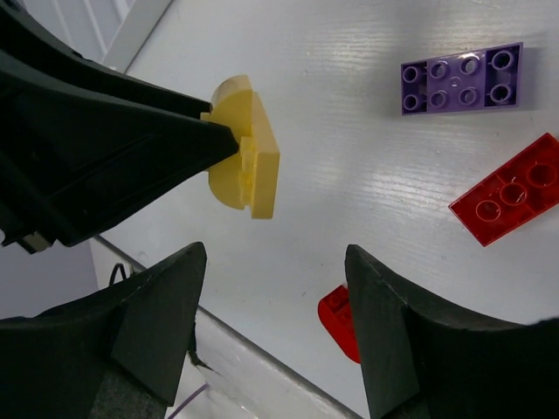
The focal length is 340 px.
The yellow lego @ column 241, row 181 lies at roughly 6 in from the camera.
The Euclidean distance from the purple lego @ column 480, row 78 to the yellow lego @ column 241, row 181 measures 5 in.
